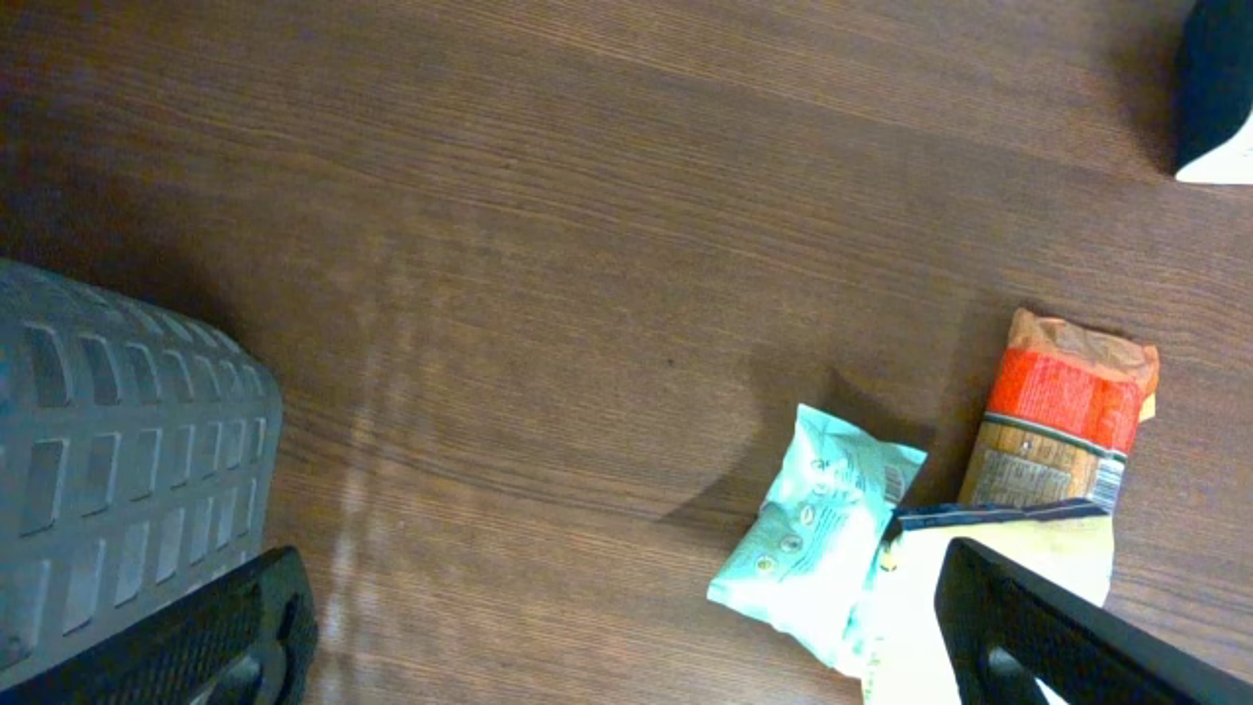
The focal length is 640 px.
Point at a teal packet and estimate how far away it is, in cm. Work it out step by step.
Location: (793, 576)
Endpoints: (784, 632), (864, 432)
Apparent span = √((864 - 784)² + (632 - 432)²) = 215 px
Physical span ≈ 11.8 cm
Distance from the camera = focal length · physical span / apparent span = 640 · 11.8 / 215 = 35.1 cm
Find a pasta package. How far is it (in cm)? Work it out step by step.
Location: (1077, 380)
Endpoints: (989, 403), (1130, 446)
Apparent span = √((1130 - 989)² + (446 - 403)²) = 147 px
Physical span ≈ 8.1 cm
Distance from the camera = focal length · physical span / apparent span = 640 · 8.1 / 147 = 35.3 cm
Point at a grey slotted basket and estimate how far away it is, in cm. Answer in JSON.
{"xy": [141, 408], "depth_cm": 22.6}
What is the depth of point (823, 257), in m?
0.389
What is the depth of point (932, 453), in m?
0.385
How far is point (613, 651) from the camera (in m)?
0.368
